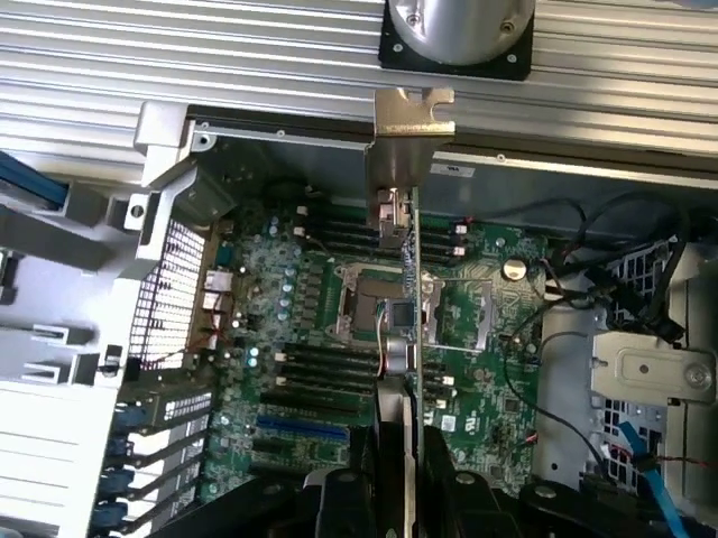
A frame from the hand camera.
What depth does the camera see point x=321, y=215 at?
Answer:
Approx. 41.9cm
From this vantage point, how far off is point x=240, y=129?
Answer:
Approx. 28.1cm
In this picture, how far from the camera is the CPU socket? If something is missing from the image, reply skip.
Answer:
Approx. 40.6cm
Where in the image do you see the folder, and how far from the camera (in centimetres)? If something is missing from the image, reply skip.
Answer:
skip
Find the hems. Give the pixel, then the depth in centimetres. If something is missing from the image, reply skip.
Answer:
skip
